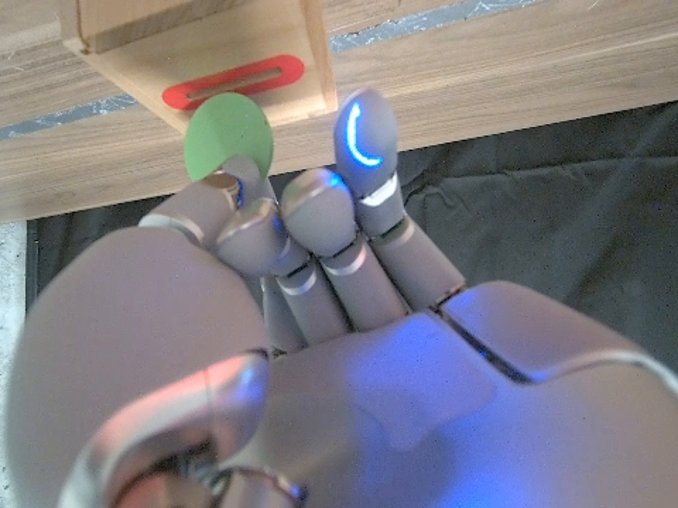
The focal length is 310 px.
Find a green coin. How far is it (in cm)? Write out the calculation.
Pixel: (228, 131)
Edge pixels: (186, 137), (272, 134)
Apparent size = √((272 - 186)² + (137 - 134)²) = 86 px
Actual size ≈ 3.7 cm
Depth = focal length × actual size / apparent size = 310 × 3.7 / 86 = 13.3 cm
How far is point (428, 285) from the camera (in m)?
0.09
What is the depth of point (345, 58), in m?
0.28
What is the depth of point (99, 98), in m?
0.28
